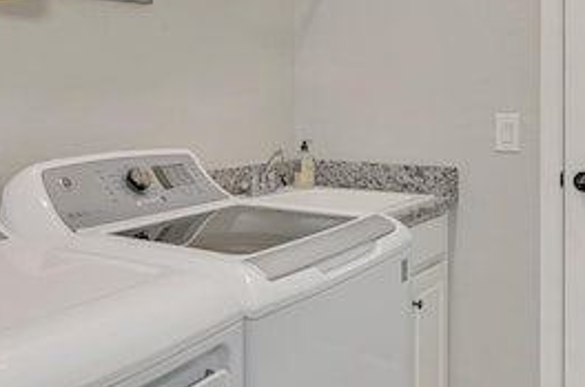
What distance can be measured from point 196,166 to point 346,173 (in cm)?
91

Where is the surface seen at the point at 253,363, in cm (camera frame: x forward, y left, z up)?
(117, 6, -26)

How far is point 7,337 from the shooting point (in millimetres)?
833

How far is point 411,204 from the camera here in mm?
2260

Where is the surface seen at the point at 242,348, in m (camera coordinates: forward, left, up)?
(1.16, 0.08, -0.23)

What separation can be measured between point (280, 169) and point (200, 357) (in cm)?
162

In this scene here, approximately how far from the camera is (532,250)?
2.44m

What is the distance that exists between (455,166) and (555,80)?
427 millimetres

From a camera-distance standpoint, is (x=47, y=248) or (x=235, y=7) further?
(x=235, y=7)

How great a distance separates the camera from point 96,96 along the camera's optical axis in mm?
1903

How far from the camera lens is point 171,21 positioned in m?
2.15

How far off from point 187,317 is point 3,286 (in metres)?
0.26

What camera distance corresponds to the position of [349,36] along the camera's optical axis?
2.66m

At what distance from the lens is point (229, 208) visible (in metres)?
1.77

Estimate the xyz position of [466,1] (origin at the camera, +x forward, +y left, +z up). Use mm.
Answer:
(2440, -579, 646)

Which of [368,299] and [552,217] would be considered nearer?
[368,299]

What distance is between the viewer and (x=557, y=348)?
2.44m

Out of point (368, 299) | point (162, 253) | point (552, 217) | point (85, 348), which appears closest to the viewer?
point (85, 348)

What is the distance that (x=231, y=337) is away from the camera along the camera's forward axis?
1.13m

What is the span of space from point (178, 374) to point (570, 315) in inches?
67.6

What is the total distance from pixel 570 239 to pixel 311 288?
4.48 feet

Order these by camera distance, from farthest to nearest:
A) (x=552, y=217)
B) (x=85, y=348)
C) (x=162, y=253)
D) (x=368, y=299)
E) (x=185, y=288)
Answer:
(x=552, y=217) → (x=368, y=299) → (x=162, y=253) → (x=185, y=288) → (x=85, y=348)

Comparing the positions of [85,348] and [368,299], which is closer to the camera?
[85,348]
